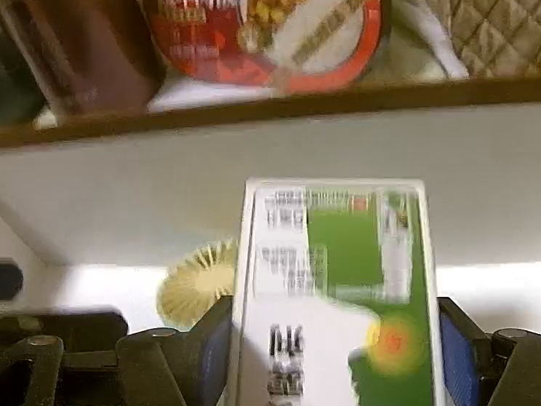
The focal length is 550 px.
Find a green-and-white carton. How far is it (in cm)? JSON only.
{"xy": [335, 372], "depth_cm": 11.2}
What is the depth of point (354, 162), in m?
0.22
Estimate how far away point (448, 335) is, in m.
0.12
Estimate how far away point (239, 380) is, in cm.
11.1
